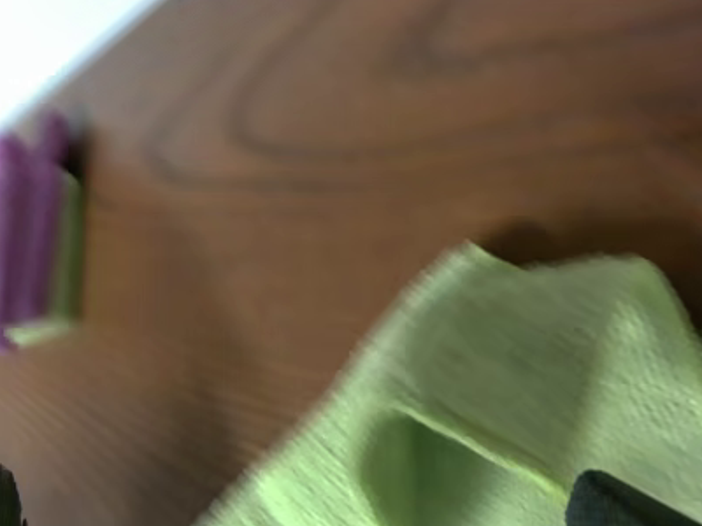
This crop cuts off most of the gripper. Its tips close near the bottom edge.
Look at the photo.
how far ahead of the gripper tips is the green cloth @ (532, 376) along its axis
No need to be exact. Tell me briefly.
5 centimetres ahead.
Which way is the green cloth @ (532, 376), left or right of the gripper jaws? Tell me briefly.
Right, as far as I can tell.
